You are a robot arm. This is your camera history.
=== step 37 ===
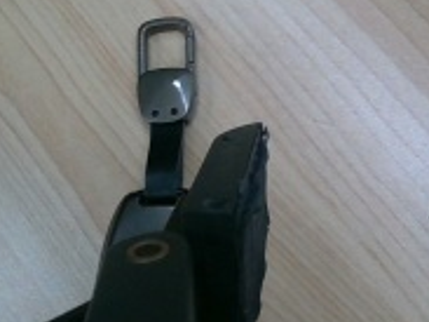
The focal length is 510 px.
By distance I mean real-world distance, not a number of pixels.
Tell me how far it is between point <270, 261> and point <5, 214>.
Roughly 0.096 m
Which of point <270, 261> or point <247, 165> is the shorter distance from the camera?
Point <247, 165>
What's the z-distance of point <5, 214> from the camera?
Roughly 0.199 m
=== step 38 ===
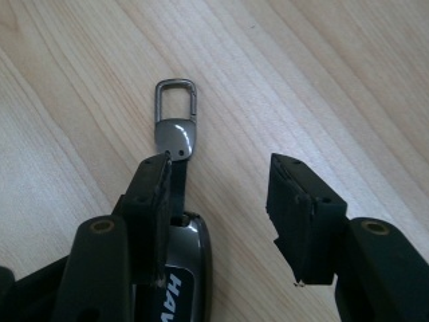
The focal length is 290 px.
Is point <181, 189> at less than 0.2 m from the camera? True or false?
True
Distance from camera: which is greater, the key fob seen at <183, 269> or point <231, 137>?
Point <231, 137>
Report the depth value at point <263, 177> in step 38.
Roughly 0.149 m
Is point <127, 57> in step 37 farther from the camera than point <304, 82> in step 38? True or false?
True
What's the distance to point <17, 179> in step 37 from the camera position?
Roughly 0.201 m
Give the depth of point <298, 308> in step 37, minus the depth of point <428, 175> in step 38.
0.024 m
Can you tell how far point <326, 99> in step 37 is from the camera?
Roughly 0.186 m
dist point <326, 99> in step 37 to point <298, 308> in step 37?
Roughly 0.075 m
